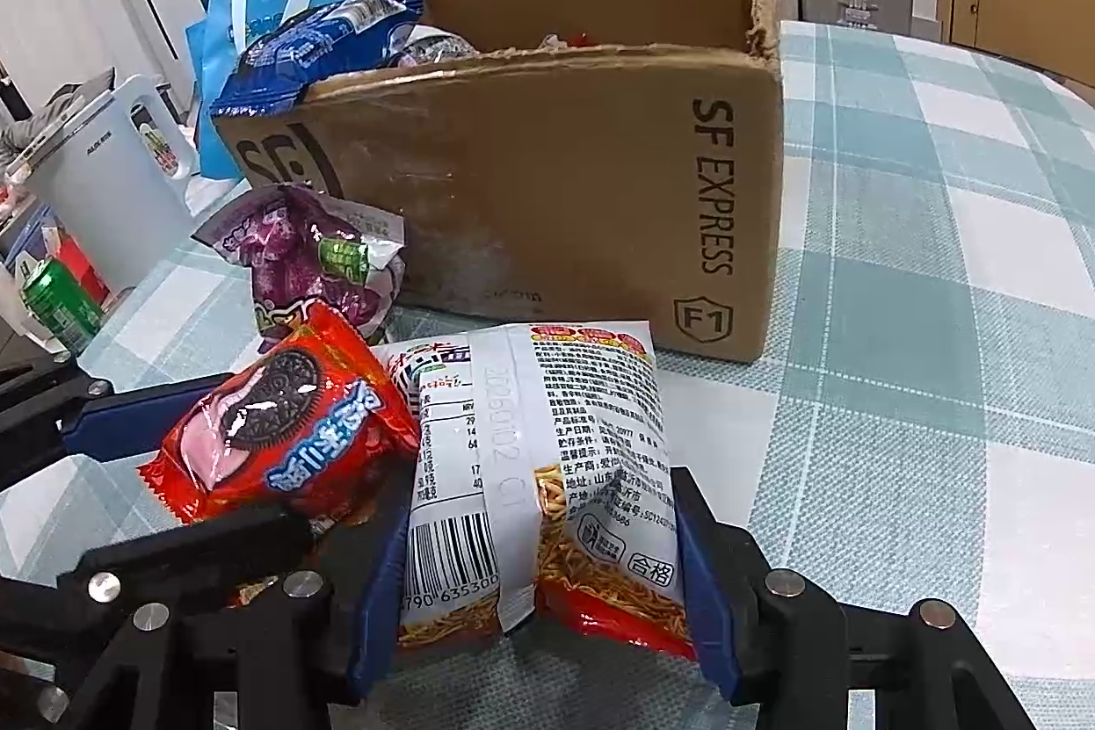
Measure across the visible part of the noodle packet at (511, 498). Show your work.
Real size: about 5.2 cm
Endpoints: (412, 507), (670, 485)
Size in pixels = sqrt((670 - 412)^2 + (507 - 485)^2) = 259 px
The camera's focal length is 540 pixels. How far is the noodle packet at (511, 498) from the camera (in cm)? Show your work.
Depth = focal length * real size / size in pixels = 540 * 5.2 / 259 = 10.8 cm
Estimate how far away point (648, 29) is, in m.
0.229
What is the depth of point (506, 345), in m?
0.125
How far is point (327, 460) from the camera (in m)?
0.102
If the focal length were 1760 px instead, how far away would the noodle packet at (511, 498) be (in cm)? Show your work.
Depth = focal length * real size / size in pixels = 1760 * 5.2 / 259 = 35.3 cm
